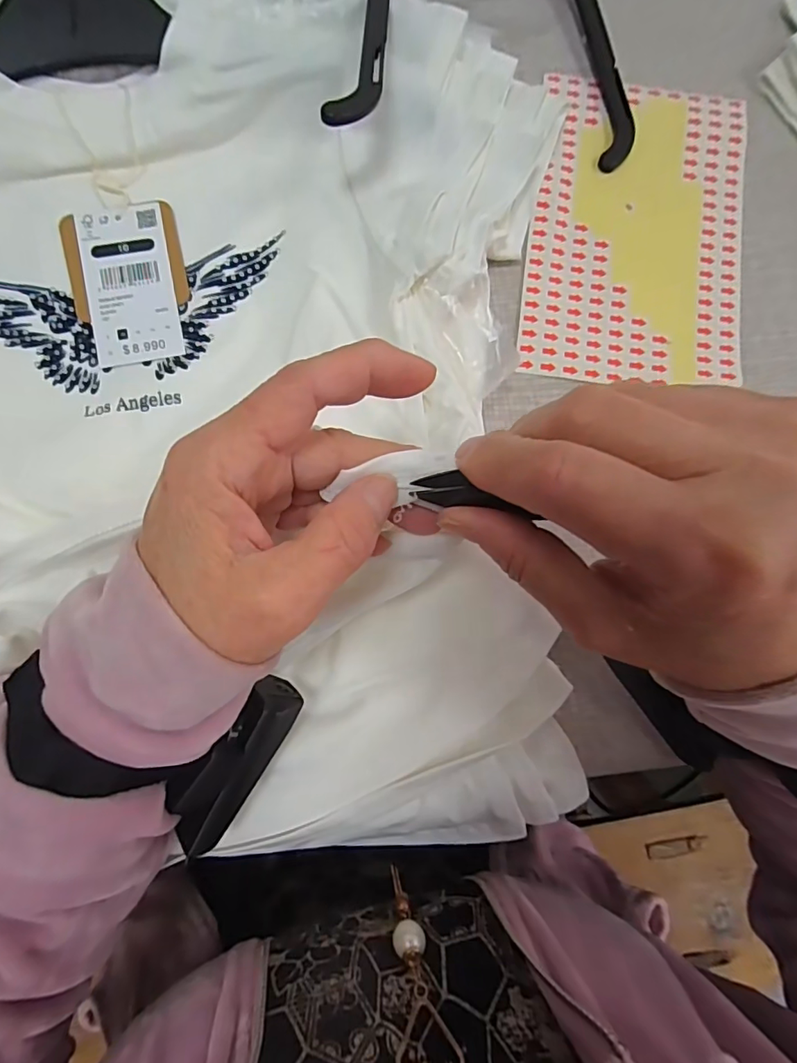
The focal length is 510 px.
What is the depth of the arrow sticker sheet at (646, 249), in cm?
29.8
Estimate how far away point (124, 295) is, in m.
0.264
